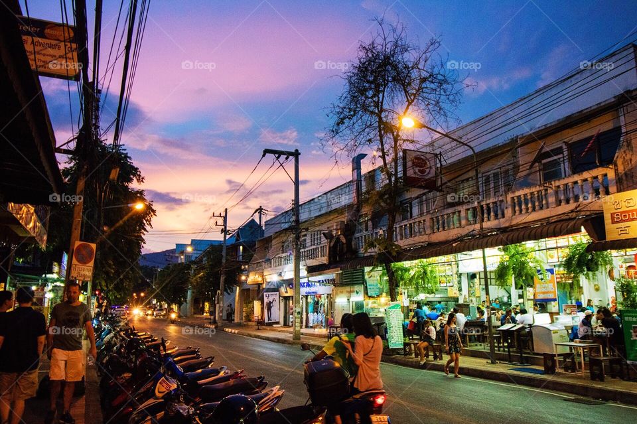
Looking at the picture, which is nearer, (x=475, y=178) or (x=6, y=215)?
(x=6, y=215)

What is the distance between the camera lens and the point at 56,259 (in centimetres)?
2359

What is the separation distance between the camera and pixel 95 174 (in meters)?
13.2

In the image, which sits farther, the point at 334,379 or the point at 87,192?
the point at 87,192

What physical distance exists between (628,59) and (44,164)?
49.2 ft

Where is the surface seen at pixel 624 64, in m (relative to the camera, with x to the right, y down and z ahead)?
(8.93, -4.32, 13.23)

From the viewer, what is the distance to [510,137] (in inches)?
670

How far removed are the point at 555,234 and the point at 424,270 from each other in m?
7.49

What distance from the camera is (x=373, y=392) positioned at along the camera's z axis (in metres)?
5.05

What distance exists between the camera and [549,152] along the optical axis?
51.4 feet

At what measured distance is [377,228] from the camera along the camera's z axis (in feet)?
78.3

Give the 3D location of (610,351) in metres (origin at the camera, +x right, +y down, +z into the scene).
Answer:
(7.42, 3.54, 11.51)

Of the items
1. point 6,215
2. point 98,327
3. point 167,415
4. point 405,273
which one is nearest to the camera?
point 167,415

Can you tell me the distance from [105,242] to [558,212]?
18947 mm

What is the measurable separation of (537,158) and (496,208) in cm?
222

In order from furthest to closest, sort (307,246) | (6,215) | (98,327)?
(307,246) > (98,327) > (6,215)

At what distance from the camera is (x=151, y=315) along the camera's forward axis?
6656cm

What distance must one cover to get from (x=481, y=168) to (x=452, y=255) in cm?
382

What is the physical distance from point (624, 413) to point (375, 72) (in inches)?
578

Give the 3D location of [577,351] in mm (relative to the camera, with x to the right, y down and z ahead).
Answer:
(6993, 3761, 12227)

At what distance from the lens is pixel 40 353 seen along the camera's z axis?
5.98m

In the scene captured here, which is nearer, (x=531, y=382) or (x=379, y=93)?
(x=531, y=382)

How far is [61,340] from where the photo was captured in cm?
664
